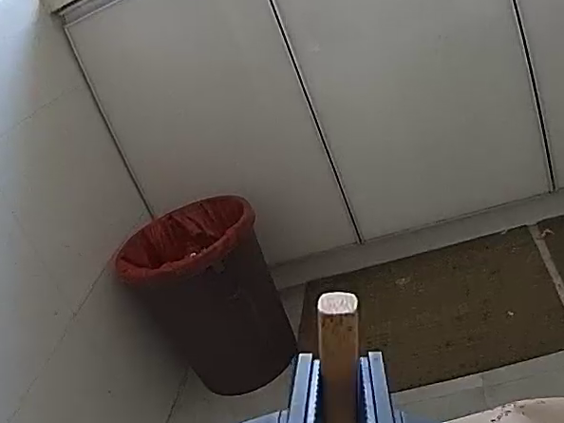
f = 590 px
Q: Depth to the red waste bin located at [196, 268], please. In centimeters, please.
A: Close to 89.1 cm.
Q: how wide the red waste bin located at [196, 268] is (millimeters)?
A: Close to 215 mm.
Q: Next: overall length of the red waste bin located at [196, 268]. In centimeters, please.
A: Approximately 36.4 cm.
